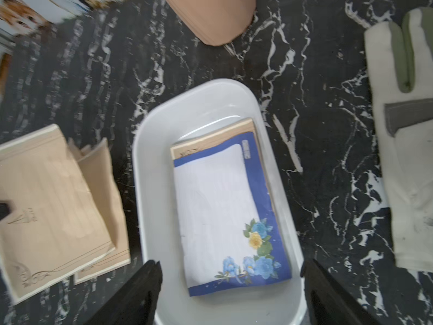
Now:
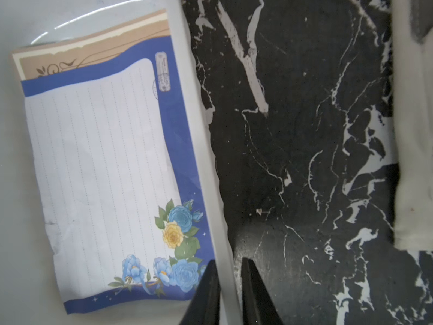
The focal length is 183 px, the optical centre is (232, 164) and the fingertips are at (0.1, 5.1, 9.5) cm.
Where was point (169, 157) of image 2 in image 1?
[251, 194]
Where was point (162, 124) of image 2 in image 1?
[247, 176]
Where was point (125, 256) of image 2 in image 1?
[225, 257]
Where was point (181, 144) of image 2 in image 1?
[258, 186]
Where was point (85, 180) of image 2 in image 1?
[202, 210]
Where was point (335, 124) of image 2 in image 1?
[345, 180]
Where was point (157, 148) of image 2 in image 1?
[243, 189]
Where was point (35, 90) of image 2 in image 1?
[179, 163]
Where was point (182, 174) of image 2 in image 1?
[258, 203]
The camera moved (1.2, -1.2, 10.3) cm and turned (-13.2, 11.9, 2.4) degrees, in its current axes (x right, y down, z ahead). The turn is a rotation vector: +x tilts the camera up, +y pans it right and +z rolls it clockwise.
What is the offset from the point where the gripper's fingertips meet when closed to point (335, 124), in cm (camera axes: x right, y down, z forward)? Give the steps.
Same point in image 1: (345, 180)
Lens distortion: small
With the camera's turn undone = (345, 180) rotated by (13.2, -11.9, -2.4) degrees = (298, 134)
Parallax in x = 298 − 335 = -37 px
Pixels from centre = 298 − 232 = 66 px
Depth = (focal length × move right − pixels from centre × move ahead) ÷ parallax = (183 × 1.2 − 66 × 10.3) ÷ (-37) = (219.6 − 679.8) ÷ (-37) = -460.2 ÷ (-37) = 12.4 cm
Right of the camera ≈ 7.1 cm
Down from the camera ≈ -2.5 cm
Offset = (right, down, depth) − fingertips = (7.1, -2.5, 12.4) − (0.1, 5.1, 9.5) = (7.0, -7.6, 2.9) cm
Between the fingers? no
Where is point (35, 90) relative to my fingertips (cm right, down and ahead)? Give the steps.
Same point in image 1: (179, 163)
Lens distortion: small
With the camera's turn undone = (179, 163) rotated by (13.2, -11.9, -2.4) degrees = (131, 121)
Parallax in x = 131 − 35 = 96 px
Pixels from centre = 131 − 232 = -101 px
Depth = (focal length × move right − pixels from centre × move ahead) ÷ parallax = (183 × 1.2 − (-101) × 10.3) ÷ 96 = (219.6 − (-1040.3)) ÷ 96 = 1259.9 ÷ 96 = 13.1 cm
Right of the camera ≈ -14.1 cm
Down from the camera ≈ -5.0 cm
Offset = (right, down, depth) − fingertips = (-14.1, -5.0, 13.1) − (0.1, 5.1, 9.5) = (-14.2, -10.1, 3.6) cm
Between the fingers? no
